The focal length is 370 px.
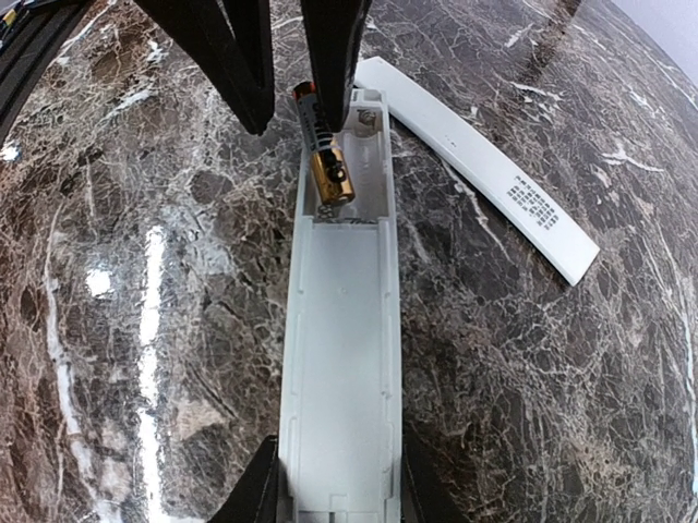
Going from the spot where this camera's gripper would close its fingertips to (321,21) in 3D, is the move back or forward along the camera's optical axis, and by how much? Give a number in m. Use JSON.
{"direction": "back", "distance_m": 0.023}

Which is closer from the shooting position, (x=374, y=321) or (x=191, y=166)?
(x=374, y=321)

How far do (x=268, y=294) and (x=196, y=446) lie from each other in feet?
0.18

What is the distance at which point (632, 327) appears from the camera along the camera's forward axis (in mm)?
129

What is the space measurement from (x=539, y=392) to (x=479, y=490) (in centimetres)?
4.0

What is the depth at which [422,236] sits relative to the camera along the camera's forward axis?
13.7 centimetres

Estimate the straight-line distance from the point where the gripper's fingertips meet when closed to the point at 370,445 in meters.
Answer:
0.02

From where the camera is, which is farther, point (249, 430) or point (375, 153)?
point (375, 153)

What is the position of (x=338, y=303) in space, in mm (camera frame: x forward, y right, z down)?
(94, 0, 10)

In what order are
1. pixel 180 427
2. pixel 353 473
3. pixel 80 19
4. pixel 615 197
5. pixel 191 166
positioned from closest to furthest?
pixel 353 473, pixel 180 427, pixel 191 166, pixel 615 197, pixel 80 19

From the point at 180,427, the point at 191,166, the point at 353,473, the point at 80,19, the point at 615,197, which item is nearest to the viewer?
the point at 353,473

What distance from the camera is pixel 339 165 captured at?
0.11m

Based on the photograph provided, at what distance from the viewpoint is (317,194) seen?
11.2 cm

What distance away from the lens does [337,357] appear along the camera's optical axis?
0.09 meters

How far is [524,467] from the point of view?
3.97 inches

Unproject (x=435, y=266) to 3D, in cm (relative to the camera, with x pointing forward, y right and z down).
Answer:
(13.2, 3.5, 0.1)

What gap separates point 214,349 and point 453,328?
7.8 cm

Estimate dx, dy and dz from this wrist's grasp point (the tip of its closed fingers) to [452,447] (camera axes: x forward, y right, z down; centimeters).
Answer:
(1.0, 3.5, 0.6)

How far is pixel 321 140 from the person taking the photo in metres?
0.11

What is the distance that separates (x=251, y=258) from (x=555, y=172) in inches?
5.98

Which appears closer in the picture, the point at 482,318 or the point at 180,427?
the point at 180,427

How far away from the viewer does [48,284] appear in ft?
0.36

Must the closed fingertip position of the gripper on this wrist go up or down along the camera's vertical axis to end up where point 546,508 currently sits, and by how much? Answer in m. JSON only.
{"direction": "down", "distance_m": 0.031}

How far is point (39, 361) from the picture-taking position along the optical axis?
99 mm

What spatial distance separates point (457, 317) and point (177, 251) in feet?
0.33

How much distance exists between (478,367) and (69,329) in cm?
14.1

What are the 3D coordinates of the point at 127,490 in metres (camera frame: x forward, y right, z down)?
(0.086, -0.064, 0.069)
